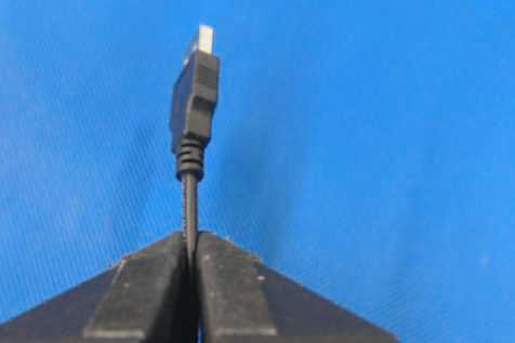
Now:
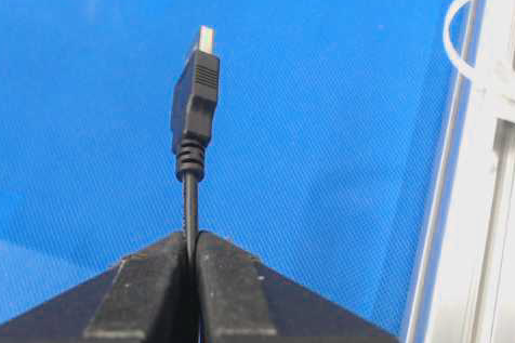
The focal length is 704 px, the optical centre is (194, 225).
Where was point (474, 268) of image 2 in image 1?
out of view
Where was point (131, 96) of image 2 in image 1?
out of view
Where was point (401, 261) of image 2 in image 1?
out of view
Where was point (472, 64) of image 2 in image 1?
out of view
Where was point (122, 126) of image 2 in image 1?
out of view
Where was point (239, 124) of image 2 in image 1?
out of view
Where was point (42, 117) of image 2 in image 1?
out of view
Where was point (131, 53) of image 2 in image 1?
hidden
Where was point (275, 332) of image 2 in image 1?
on the gripper
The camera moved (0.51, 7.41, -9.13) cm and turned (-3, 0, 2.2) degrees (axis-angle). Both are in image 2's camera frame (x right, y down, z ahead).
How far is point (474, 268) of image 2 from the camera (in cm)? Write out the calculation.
In image 1: out of view, so can't triangulate
Depth ≈ 21.4 cm
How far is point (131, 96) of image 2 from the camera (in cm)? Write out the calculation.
In image 1: out of view, so can't triangulate
Depth ≈ 26.7 cm
